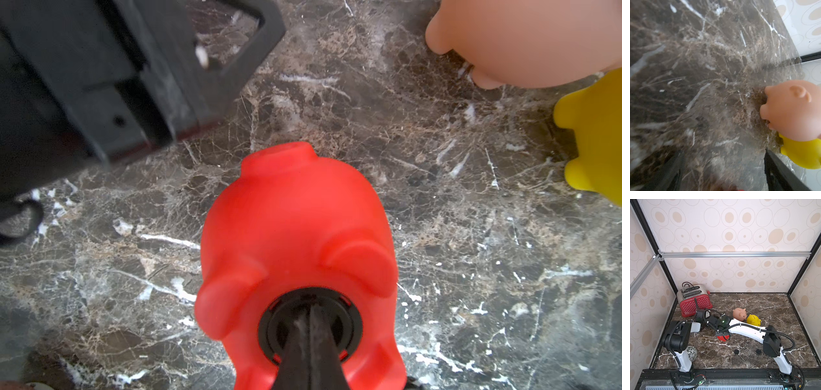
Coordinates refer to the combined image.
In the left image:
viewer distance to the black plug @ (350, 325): 9 centimeters
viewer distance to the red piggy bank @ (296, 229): 8 centimeters
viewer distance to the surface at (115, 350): 19 centimeters
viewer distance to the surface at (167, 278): 19 centimeters
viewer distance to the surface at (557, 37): 11 centimeters
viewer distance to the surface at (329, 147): 18 centimeters
